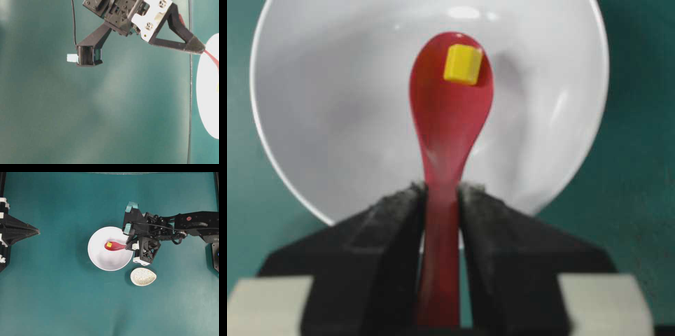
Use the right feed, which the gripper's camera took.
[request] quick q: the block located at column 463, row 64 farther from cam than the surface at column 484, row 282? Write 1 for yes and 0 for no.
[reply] 1
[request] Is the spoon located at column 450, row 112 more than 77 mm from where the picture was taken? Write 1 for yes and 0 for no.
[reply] 1
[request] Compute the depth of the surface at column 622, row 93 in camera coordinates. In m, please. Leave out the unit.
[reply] 0.244
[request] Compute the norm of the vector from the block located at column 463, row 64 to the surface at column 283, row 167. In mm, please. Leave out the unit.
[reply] 94
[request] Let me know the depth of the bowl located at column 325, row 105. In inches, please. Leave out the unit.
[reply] 9.1
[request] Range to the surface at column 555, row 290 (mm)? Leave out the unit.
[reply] 78
